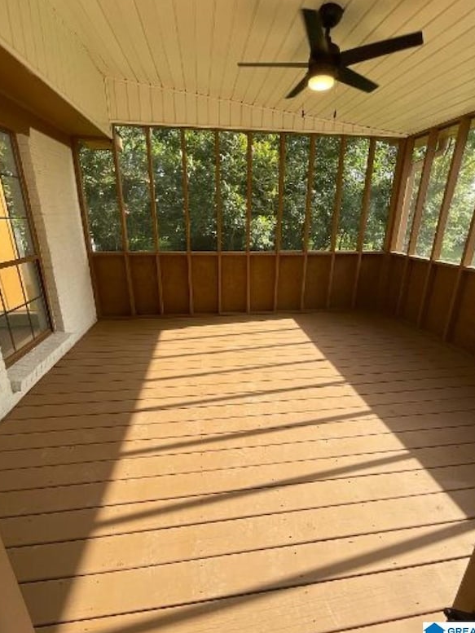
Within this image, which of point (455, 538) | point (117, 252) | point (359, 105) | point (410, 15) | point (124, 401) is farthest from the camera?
point (117, 252)

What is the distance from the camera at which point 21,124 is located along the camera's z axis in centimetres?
307

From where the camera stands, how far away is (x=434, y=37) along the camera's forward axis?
7.39 feet

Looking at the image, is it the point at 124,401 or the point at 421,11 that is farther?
the point at 124,401

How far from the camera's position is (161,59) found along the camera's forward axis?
10.8ft

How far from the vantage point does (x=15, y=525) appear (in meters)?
1.81

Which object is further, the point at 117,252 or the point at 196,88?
the point at 117,252

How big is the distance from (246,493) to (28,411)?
1.99 meters

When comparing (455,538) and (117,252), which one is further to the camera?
(117,252)

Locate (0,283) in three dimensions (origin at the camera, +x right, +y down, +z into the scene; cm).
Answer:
(-219, -31, 302)

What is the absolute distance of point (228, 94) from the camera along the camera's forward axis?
13.5ft

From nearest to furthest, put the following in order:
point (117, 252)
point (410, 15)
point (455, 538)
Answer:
point (455, 538), point (410, 15), point (117, 252)

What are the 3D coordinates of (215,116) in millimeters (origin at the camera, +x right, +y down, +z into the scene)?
(-304, -2766, 4405)

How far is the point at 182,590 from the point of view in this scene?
153 centimetres

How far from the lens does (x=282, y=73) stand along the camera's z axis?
10.6 feet

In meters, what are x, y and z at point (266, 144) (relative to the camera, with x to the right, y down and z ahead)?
(0.52, -3.16, 5.85)

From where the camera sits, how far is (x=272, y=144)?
5.50 meters

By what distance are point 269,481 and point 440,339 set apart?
3400 mm

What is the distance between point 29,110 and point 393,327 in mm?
5166

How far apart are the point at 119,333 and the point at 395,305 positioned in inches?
169

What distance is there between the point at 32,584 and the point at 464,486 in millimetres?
2409

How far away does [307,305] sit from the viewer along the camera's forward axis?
219 inches

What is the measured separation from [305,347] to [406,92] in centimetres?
294
